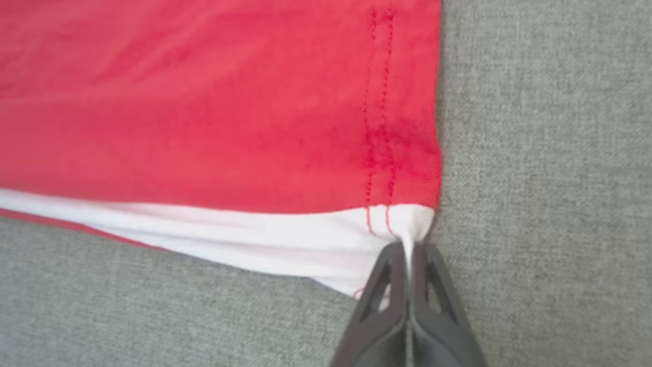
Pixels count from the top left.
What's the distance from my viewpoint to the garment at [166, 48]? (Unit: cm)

I'd say 15.8 centimetres.

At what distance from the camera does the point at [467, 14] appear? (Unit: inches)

4.6 inches or so.

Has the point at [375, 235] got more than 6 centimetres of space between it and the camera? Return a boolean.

True

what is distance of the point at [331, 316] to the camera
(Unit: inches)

I'd say 4.3 inches.

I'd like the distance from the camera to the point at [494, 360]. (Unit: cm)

The depth is 8.7 centimetres.

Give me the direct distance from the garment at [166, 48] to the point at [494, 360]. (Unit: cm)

~13.8 centimetres

